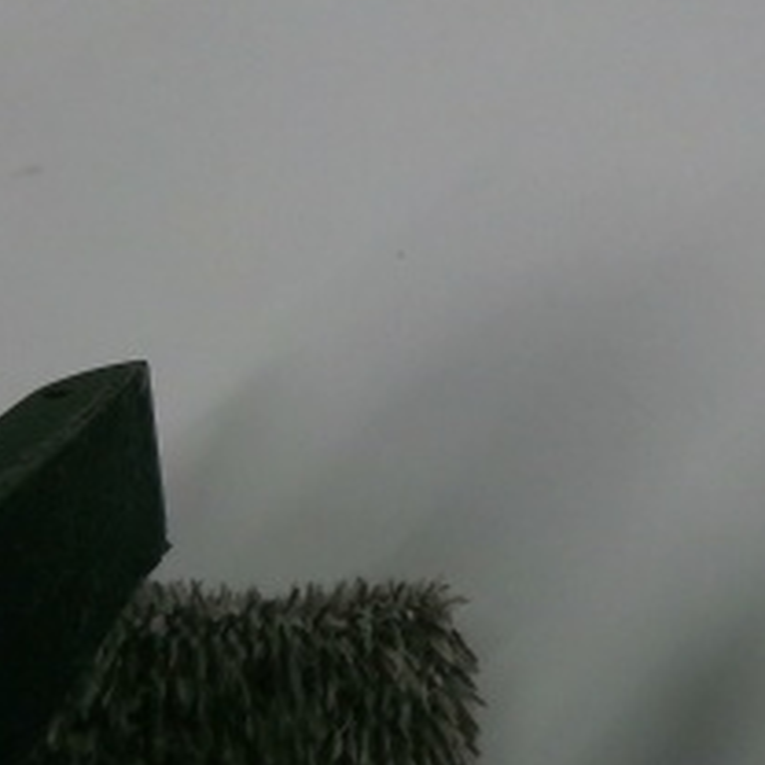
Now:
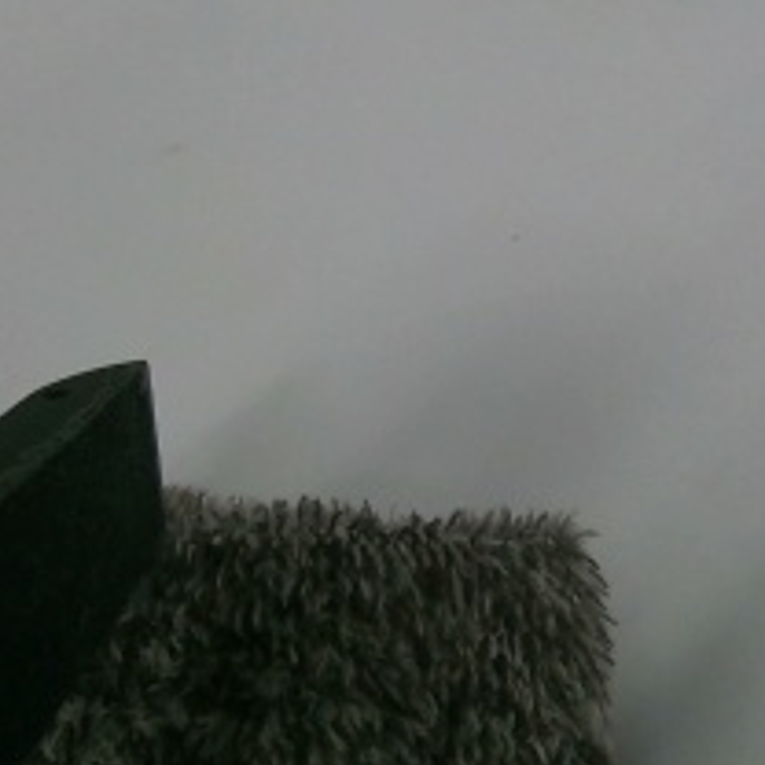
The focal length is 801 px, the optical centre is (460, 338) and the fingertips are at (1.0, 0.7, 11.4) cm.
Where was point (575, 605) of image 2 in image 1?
[436, 687]
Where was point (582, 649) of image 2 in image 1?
[440, 740]
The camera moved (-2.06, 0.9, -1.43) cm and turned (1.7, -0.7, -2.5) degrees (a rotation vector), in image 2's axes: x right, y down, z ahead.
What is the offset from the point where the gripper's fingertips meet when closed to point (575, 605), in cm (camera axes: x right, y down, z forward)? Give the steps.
In image 1: (436, 687)
Lens distortion: small
Without the rotation = (436, 687) rotated by (-1.7, 0.7, 2.5) degrees = (430, 714)
Parallax in x = 430 - 575 = -145 px
Pixels from centre = 430 - 460 = -30 px
Depth = (focal length · move right - pixels from centre · move ahead) / parallax = (801 · (-2.06) - (-30) · (-1.43)) / (-145) = (-1650.06 - 42.9) / (-145) = -1692.96 / (-145) = 11.7 cm
Right of the camera = (x - centre x) · depth / focal length = (575 - 460) · 11.7 / 801 = 1.7 cm
Down from the camera = (y - centre y) · depth / focal length = (605 - 338) · 11.7 / 801 = 3.9 cm
From the fingertips = (right, down, depth) - fingertips = (1.7, 3.9, 11.7) - (1.0, 0.7, 11.4) = (0.7, 3.2, 0.3) cm
Would closing now pinch that exact spot? no
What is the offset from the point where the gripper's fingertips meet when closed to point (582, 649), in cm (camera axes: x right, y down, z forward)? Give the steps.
In image 1: (440, 740)
Lens distortion: small
Without the rotation = (440, 740) rotated by (-1.7, 0.7, 2.5) degrees = (431, 769)
Parallax in x = 431 - 582 = -151 px
Pixels from centre = 431 - 460 = -29 px
Depth = (focal length · move right - pixels from centre · move ahead) / parallax = (801 · (-2.06) - (-29) · (-1.43)) / (-151) = (-1650.06 - 41.47) / (-151) = -1691.53 / (-151) = 11.2 cm
Right of the camera = (x - centre x) · depth / focal length = (582 - 460) · 11.2 / 801 = 1.7 cm
Down from the camera = (y - centre y) · depth / focal length = (649 - 338) · 11.2 / 801 = 4.3 cm
From the fingertips = (right, down, depth) - fingertips = (1.7, 4.3, 11.2) - (1.0, 0.7, 11.4) = (0.7, 3.6, -0.2) cm
Would closing now pinch that exact spot? no
